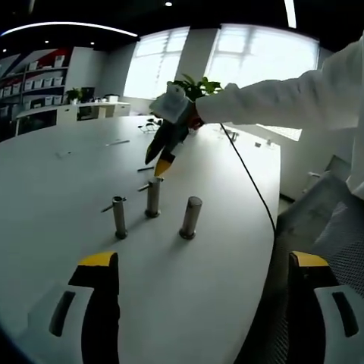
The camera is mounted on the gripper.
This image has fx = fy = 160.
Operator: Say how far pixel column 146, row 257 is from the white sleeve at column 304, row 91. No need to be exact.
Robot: 15 inches
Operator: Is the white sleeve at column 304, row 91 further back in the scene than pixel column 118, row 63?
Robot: no
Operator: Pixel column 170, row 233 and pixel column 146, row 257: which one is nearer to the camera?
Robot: pixel column 146, row 257
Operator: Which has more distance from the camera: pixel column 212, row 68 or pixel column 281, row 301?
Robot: pixel column 212, row 68
